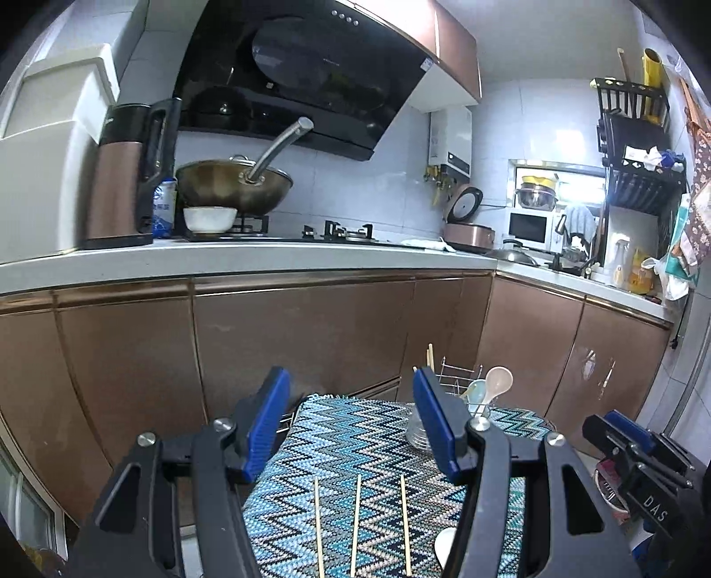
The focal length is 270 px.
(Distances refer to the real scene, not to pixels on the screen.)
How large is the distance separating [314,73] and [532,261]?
3.914 feet

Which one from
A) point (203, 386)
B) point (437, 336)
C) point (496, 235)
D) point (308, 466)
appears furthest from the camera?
point (496, 235)

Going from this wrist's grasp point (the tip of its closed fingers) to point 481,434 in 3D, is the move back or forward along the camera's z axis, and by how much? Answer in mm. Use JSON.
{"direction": "back", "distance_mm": 56}

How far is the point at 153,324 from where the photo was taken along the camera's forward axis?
1.152 feet

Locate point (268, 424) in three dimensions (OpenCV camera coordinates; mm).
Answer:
(-32, 47, 92)

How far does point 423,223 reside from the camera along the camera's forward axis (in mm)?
1586

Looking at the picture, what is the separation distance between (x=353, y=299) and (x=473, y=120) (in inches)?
73.06

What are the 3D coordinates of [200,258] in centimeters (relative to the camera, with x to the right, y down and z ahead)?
(-23.7, -6.5, 37.8)

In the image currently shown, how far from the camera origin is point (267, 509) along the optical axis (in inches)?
11.63

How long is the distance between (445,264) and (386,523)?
71.4 centimetres

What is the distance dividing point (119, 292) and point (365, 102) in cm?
101.9

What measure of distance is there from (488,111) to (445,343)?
1732 millimetres

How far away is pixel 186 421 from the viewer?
418mm

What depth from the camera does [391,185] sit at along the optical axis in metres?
1.355

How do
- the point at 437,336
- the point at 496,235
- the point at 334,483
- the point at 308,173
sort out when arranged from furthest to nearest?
1. the point at 496,235
2. the point at 308,173
3. the point at 437,336
4. the point at 334,483

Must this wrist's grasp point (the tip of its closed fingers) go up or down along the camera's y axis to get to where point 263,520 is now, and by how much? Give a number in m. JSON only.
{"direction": "down", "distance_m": 0.274}

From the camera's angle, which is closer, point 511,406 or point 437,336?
point 437,336

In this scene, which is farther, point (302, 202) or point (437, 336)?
point (302, 202)

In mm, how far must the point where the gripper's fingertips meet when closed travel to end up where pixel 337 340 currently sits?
485

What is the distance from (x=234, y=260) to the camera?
0.416 meters

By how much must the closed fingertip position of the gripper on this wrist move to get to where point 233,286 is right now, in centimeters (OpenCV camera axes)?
(-20.0, -5.7, 29.8)

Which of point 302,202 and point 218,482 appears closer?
point 218,482

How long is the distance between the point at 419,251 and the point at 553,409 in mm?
954

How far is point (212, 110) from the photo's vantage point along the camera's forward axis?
65.2 centimetres

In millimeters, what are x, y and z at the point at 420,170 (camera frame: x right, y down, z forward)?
(408, -768, 1464)

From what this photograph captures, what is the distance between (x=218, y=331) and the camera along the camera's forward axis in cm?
43.2

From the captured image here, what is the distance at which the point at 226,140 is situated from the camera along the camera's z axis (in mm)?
802
